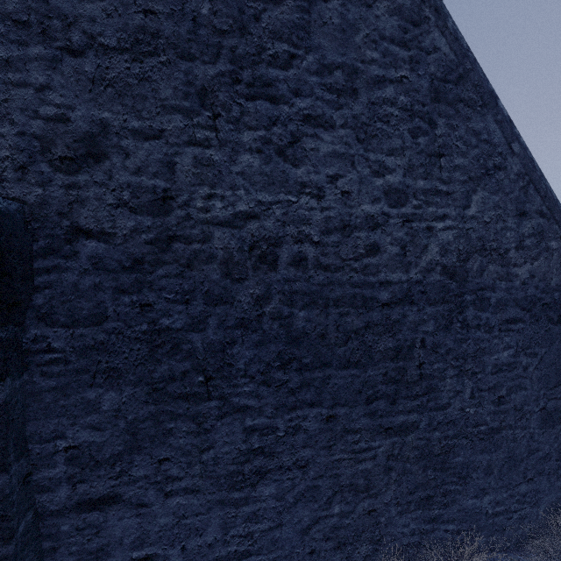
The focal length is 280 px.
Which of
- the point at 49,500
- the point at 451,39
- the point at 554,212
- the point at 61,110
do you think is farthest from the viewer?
the point at 554,212

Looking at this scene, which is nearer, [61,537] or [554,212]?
[61,537]

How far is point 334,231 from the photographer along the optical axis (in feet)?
7.36

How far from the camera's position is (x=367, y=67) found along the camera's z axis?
219 cm

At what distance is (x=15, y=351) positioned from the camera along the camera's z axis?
1.69 meters

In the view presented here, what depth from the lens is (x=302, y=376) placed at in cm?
229

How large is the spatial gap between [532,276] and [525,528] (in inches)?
104

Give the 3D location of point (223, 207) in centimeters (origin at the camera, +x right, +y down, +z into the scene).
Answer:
(-41, -52, 200)

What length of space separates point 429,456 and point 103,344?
302 cm

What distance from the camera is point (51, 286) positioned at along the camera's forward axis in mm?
1785

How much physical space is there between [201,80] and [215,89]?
103mm

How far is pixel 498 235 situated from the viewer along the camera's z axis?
8.78ft

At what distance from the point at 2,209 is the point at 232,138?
139cm

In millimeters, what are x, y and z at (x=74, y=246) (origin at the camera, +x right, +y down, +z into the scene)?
(-1317, -216, 1798)

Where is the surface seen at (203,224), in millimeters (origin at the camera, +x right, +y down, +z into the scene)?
(-542, -393, 1982)

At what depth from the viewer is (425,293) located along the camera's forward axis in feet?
8.29

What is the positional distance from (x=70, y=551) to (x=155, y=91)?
318 centimetres

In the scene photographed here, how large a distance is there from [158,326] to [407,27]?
3019 mm

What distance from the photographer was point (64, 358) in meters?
1.84

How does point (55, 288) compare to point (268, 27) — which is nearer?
point (55, 288)

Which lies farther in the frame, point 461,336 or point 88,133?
point 461,336

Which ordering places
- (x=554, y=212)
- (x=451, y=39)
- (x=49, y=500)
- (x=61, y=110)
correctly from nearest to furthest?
(x=61, y=110)
(x=49, y=500)
(x=451, y=39)
(x=554, y=212)

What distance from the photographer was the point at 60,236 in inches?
69.7
